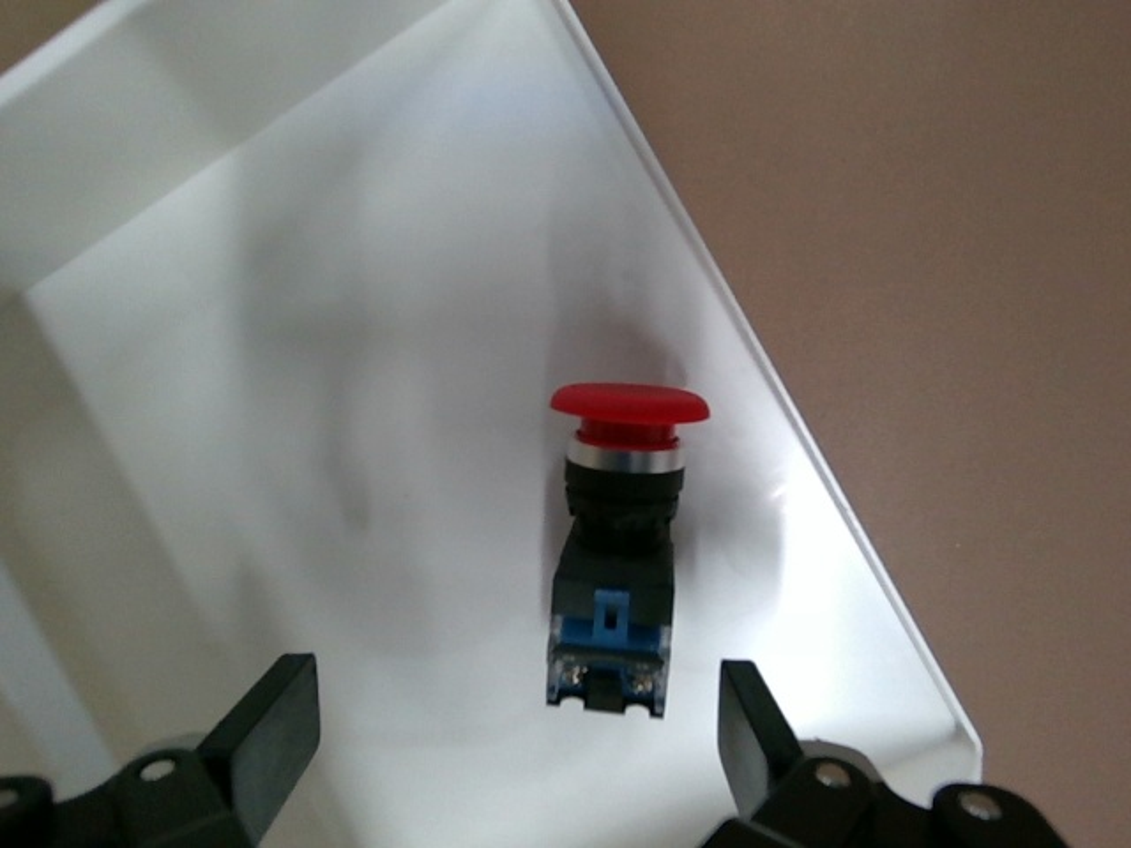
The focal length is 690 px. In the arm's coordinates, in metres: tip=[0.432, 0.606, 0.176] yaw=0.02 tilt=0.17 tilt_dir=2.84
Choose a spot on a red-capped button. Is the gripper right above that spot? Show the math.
Red-capped button: pixel (626, 416)
Spot straight below the gripper: (553, 620)
Error right in the picture ≈ 0.024 m
Error up in the picture ≈ 0.063 m
Picture right, in the arm's axes = (cos(yaw), sin(yaw)) = (cos(0.02), sin(0.02)) = (1.000, 0.020)
Picture up, in the arm's axes = (-sin(yaw), cos(yaw)) = (-0.020, 1.000)
Move = error right × picture right + error up × picture up = 0.024 × (1.000, 0.020) + 0.063 × (-0.020, 1.000) = (0.023, 0.063) m
Target = tip + move = (0.432, 0.606) + (0.023, 0.063) = (0.455, 0.669) m
Length of the move = √(0.023² + 0.063²) = 0.067 m
Lined up (within 0.02 m)? 0.067 ≥ 0.02, so no
